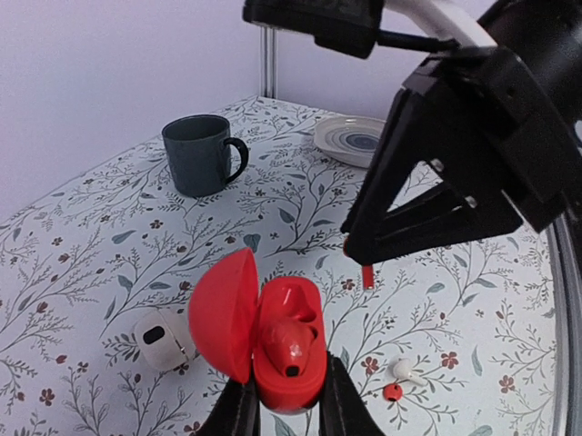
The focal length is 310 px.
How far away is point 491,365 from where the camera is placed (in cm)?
21.5

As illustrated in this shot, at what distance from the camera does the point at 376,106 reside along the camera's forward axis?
67.2 centimetres

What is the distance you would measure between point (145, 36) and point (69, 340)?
49.3 centimetres

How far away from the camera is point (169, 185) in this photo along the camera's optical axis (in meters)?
0.427

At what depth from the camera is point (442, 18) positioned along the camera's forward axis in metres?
0.089

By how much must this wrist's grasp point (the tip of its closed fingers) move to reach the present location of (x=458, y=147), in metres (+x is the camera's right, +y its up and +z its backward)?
(0.060, 0.075, -0.003)

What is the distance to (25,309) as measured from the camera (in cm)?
24.0

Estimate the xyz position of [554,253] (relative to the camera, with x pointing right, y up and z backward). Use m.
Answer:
(0.378, -0.056, -0.327)

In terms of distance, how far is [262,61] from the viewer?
0.746 meters

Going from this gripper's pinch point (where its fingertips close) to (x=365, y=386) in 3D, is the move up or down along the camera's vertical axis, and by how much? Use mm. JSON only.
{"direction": "down", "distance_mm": 83}

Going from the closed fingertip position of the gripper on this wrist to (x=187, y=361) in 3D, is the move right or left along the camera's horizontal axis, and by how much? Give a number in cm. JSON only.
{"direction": "left", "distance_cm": 8.2}

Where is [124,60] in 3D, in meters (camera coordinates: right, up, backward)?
(-0.282, 0.265, -0.439)

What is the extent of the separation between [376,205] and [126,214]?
0.349 meters

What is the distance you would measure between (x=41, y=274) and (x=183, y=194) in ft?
0.716

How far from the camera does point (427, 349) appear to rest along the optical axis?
236mm

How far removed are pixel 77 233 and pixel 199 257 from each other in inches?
7.10

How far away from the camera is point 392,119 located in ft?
0.420

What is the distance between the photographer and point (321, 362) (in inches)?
3.06

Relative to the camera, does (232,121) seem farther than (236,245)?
Yes

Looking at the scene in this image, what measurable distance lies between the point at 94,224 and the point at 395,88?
0.632 m

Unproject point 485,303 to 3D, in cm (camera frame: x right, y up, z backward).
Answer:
(20.5, -9.3, -27.0)

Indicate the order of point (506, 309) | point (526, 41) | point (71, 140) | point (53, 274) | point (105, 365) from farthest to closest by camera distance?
1. point (71, 140)
2. point (53, 274)
3. point (506, 309)
4. point (105, 365)
5. point (526, 41)

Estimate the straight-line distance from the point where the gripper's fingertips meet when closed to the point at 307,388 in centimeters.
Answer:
2.3

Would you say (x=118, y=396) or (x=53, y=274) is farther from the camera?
(x=53, y=274)

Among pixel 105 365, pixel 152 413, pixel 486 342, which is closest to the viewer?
pixel 152 413

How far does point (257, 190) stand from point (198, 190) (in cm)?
8.1

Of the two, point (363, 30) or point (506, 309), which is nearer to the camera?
point (363, 30)
